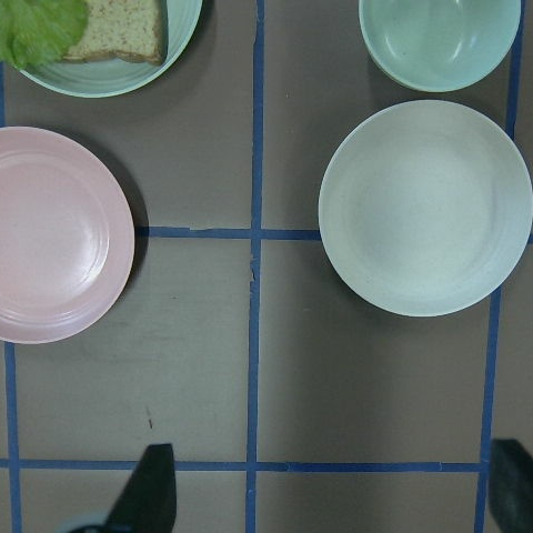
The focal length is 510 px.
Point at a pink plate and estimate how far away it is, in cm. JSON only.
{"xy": [32, 232], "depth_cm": 49.6}
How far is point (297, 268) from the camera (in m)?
0.51
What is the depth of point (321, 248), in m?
0.51
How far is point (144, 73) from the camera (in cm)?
47.1
